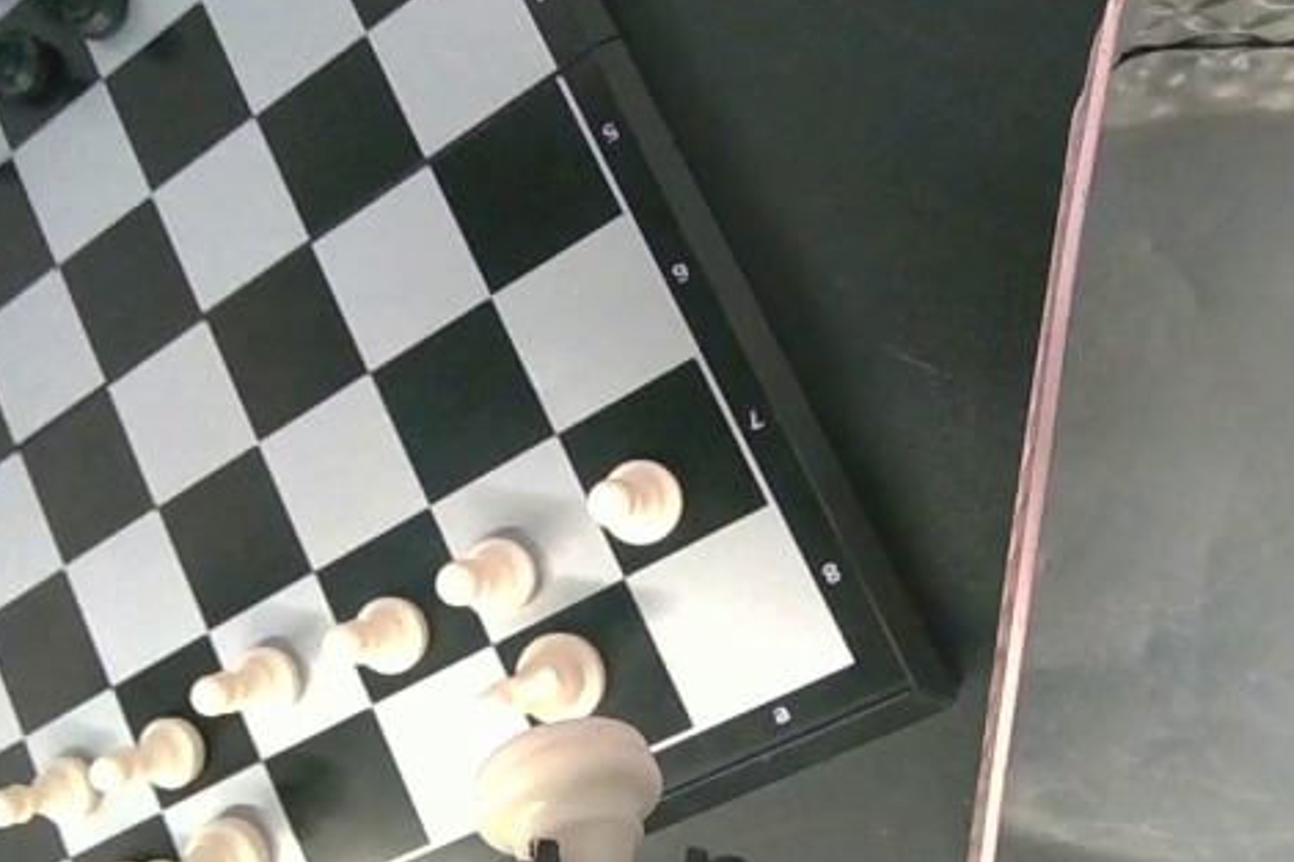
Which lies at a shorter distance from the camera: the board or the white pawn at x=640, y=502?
the white pawn
